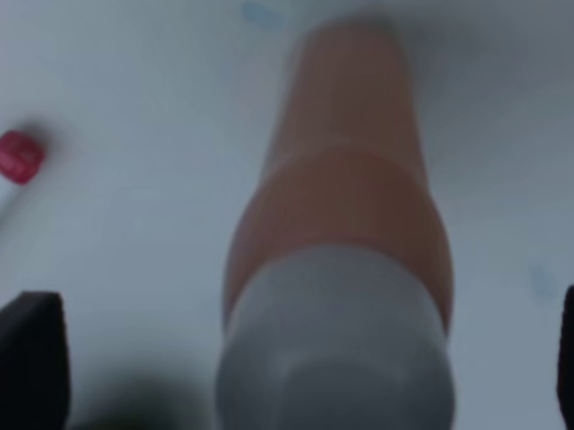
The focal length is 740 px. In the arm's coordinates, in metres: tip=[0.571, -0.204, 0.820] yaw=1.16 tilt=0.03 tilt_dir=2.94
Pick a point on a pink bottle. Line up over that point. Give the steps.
Pink bottle: pixel (346, 124)
Spot straight below the gripper: (305, 123)
Error right in the image ≈ 0.006 m
Error up in the image ≈ 0.026 m
Image right, in the arm's axes = (cos(yaw), sin(yaw)) = (cos(1.16), sin(1.16)) = (0.399, 0.917)
Image up, in the arm's axes = (-sin(yaw), cos(yaw)) = (-0.917, 0.399)
Move = error right × image right + error up × image up = 0.006 × (0.399, 0.917) + 0.026 × (-0.917, 0.399) = (-0.021, 0.016) m
New position = tip + move = (0.571, -0.204) + (-0.021, 0.016) = (0.550, -0.188) m
Length of the move = √((-0.021)² + 0.016²) = 0.026 m
Lined up already (within 0.02 m)? 0.026 ≥ 0.02, so no
